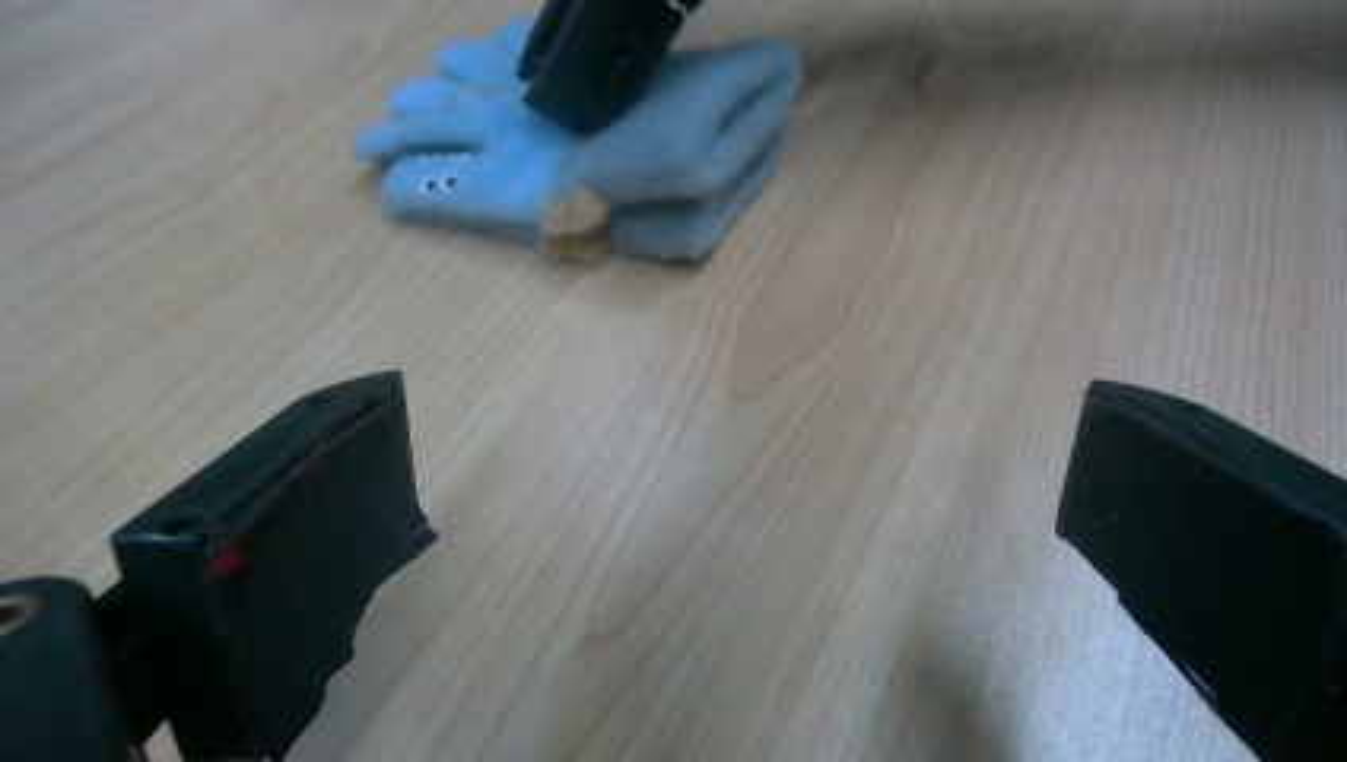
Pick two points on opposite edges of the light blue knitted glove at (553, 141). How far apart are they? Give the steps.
Physical size ~ 12.2 cm
Edges: (377, 128), (779, 158)
Size in the image = sqrt((779 - 377)**2 + (158 - 128)**2) = 403 px
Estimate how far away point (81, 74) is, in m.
0.29
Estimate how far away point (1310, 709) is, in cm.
6.0
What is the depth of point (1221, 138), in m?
0.19
